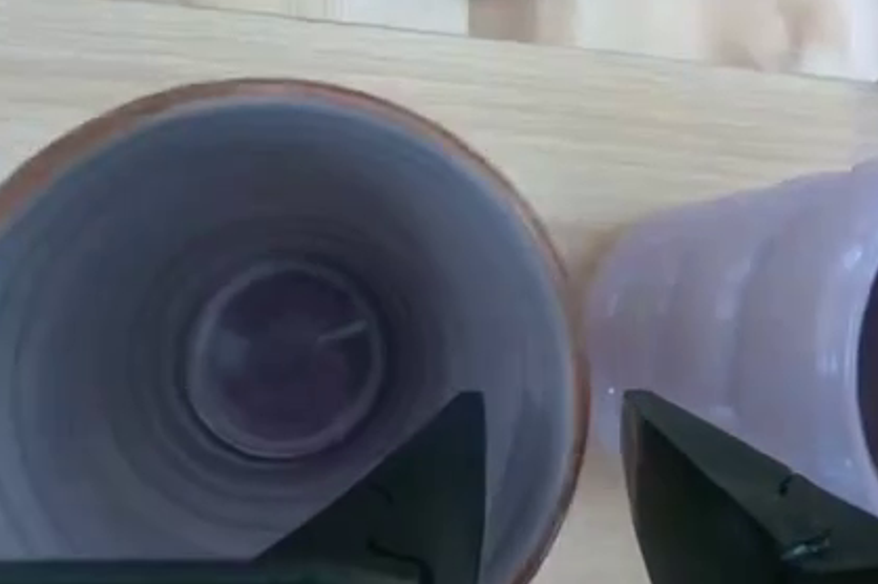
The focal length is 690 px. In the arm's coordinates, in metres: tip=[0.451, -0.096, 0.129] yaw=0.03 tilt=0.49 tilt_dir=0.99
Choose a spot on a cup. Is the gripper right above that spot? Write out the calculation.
Cup: pixel (255, 269)
Going straight down, the gripper lands at: (430, 372)
Offset right in the image ≈ -0.047 m
Offset up in the image ≈ 0.026 m
Image right, in the arm's axes = (cos(yaw), sin(yaw)) = (cos(0.03), sin(0.03)) = (1.000, 0.030)
Image up, in the arm's axes = (-sin(yaw), cos(yaw)) = (-0.030, 1.000)
Move = offset right × image right + offset up × image up = -0.047 × (1.000, 0.030) + 0.026 × (-0.030, 1.000) = (-0.048, 0.025) m
New position = tip + move = (0.451, -0.096) + (-0.048, 0.025) = (0.403, -0.071) m
Length of the move = √((-0.048)² + 0.025²) = 0.054 m
Lined up (within 0.02 m)? 0.054 ≥ 0.02, so no
